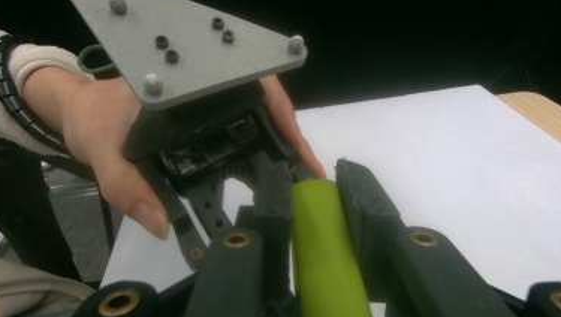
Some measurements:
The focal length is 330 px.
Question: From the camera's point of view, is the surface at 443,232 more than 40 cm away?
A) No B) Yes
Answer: A)

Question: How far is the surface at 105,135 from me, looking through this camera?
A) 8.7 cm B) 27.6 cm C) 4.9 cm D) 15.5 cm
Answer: D)

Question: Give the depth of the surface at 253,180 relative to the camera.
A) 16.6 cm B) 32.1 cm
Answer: A)

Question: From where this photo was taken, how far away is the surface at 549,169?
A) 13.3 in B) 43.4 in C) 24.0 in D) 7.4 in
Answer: A)

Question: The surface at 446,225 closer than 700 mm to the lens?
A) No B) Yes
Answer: B)

